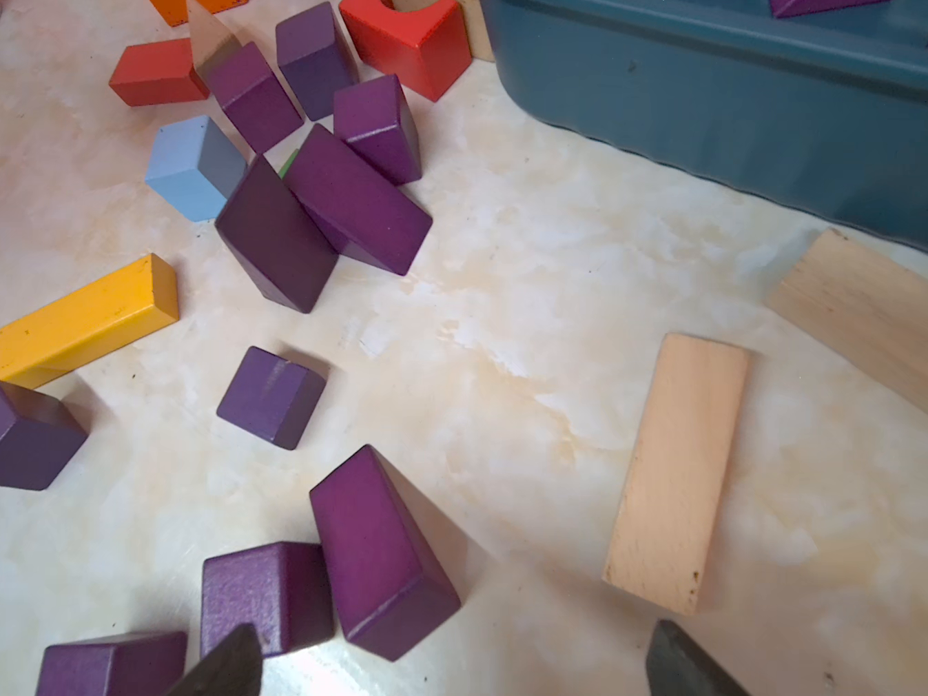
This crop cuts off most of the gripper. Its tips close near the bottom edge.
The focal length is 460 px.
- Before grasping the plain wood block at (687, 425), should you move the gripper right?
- Yes.
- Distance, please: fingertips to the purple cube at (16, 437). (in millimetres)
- 202 millimetres.
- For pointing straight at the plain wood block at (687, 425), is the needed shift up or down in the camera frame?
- Up.
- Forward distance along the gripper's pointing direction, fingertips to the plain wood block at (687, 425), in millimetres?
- 57 millimetres.
